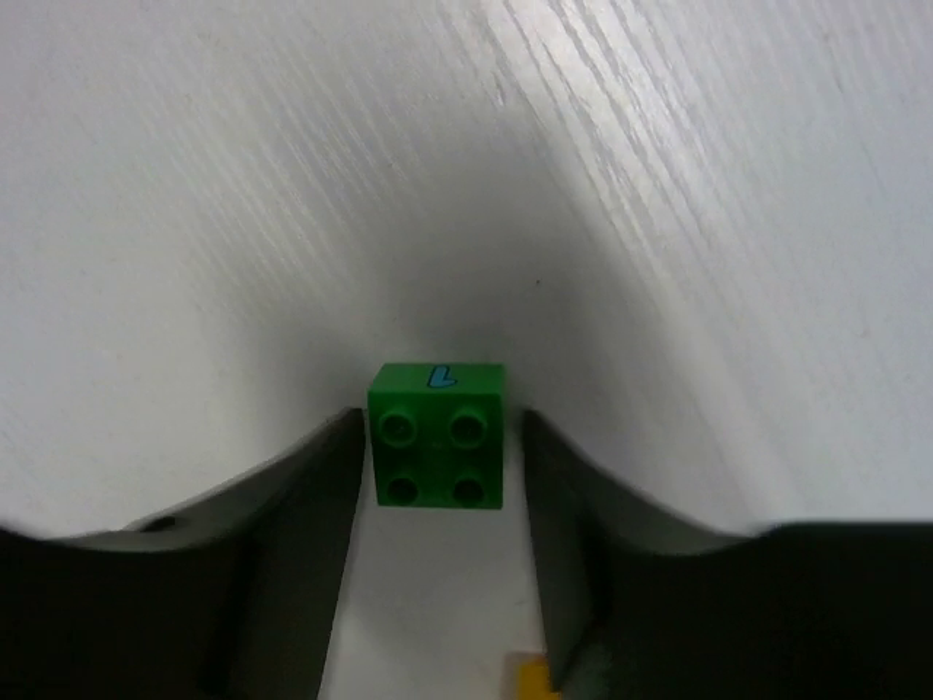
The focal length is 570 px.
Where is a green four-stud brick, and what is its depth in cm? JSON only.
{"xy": [438, 455], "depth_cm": 13.6}
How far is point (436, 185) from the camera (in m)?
0.135
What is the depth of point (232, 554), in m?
0.064
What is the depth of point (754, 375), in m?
0.143
